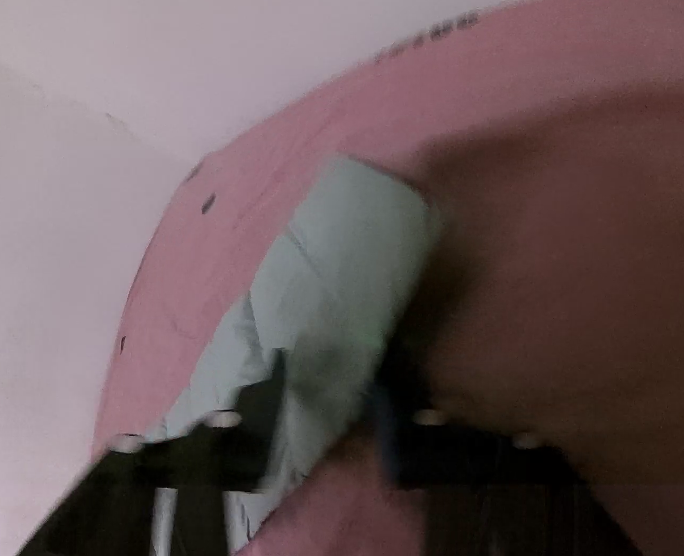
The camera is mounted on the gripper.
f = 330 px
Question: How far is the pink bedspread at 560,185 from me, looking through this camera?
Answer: roughly 0.091 m

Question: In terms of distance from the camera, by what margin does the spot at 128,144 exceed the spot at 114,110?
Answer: roughly 0.086 m

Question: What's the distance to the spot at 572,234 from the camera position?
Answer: roughly 0.084 m

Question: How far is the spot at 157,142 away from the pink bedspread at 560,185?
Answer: roughly 0.749 m

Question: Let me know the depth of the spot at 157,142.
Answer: roughly 0.595 m

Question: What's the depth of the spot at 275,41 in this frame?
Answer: roughly 0.268 m

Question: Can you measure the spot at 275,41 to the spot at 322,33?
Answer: roughly 0.056 m

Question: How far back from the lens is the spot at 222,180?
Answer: roughly 0.412 m

